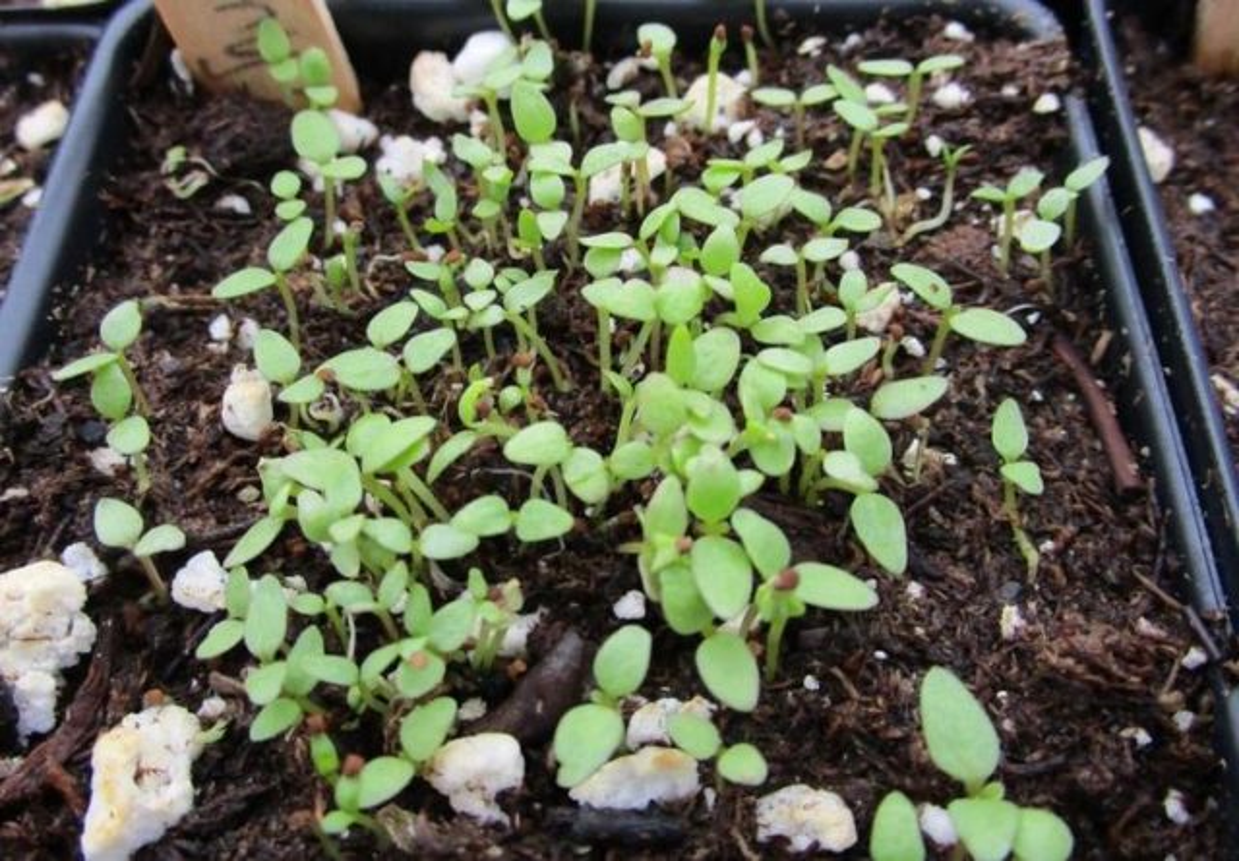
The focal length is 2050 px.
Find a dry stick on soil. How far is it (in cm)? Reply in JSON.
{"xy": [1100, 416], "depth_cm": 16.4}
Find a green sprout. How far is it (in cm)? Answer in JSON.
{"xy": [1015, 473], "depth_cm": 15.1}
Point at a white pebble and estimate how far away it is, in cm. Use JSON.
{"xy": [639, 780], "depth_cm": 14.2}
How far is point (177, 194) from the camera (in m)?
0.185
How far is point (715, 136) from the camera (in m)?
0.184
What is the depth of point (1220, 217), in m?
0.184
